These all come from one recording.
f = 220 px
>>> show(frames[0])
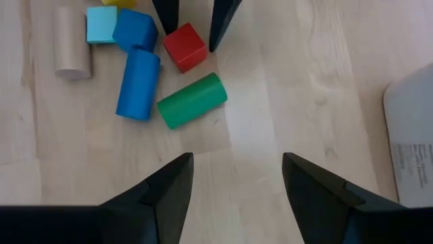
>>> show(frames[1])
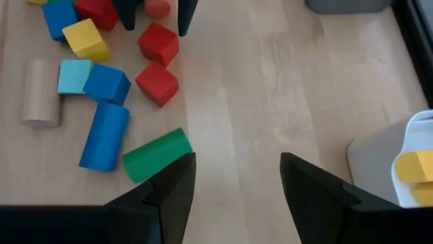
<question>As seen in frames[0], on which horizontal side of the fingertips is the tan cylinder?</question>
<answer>left</answer>
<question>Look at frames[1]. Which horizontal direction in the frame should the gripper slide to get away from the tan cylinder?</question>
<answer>right</answer>
